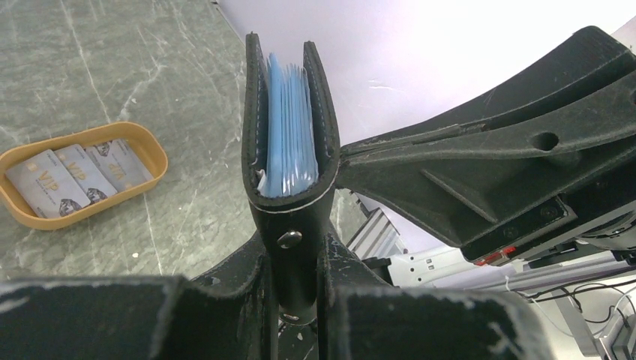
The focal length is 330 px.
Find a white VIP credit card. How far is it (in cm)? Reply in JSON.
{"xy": [40, 178], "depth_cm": 39.5}
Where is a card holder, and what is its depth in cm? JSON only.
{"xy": [290, 217], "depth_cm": 7.8}
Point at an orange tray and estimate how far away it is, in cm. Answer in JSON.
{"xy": [131, 131], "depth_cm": 49.1}
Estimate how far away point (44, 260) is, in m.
0.380
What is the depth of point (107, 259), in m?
0.421
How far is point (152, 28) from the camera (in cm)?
64.3
